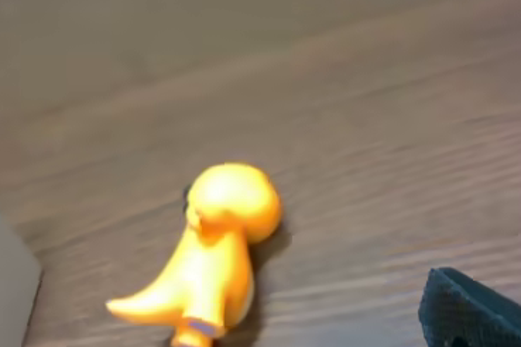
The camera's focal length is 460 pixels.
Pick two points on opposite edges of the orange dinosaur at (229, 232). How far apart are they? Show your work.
Real size ~ 12.3 cm
Endpoints: (164, 325), (268, 179)
Size in pixels = sqrt((268 - 164)**2 + (325 - 179)**2) = 179 px
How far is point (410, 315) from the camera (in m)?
0.271
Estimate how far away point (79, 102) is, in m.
0.647
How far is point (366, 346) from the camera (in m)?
0.265
